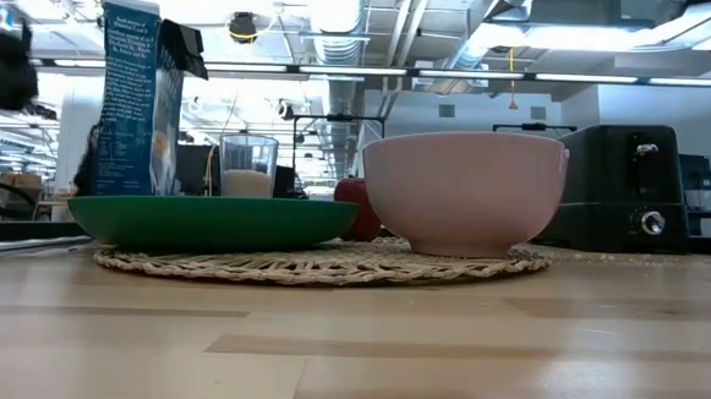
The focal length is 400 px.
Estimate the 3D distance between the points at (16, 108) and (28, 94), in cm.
2.6
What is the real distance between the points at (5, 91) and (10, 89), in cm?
0.4
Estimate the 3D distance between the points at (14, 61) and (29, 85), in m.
0.090
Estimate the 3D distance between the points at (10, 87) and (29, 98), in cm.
2.0
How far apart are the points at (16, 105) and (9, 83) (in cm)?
3.7
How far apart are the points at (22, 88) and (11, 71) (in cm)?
5.7
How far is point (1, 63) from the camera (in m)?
0.281
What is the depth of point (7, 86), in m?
0.350
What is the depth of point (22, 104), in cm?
37.5
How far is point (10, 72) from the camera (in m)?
0.307
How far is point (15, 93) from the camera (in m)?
0.360
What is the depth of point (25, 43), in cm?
29.6
